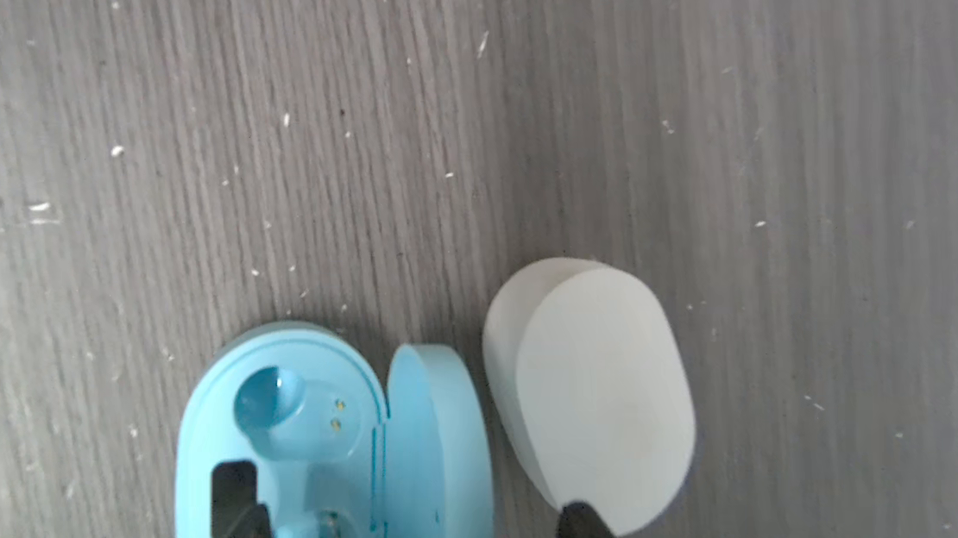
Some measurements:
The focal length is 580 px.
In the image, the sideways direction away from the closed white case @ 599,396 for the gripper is left.
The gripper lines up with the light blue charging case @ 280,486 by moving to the left.
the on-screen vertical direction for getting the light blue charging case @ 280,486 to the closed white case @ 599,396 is up
